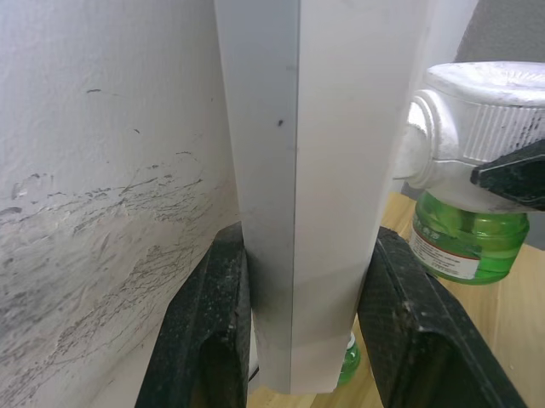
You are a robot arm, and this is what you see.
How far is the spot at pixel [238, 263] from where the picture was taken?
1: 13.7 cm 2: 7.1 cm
2: 7.1 cm
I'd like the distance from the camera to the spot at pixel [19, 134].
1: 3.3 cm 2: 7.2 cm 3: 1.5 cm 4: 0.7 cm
2: 7.2 cm
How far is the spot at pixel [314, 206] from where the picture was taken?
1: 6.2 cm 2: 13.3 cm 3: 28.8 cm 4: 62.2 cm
1: 6.2 cm
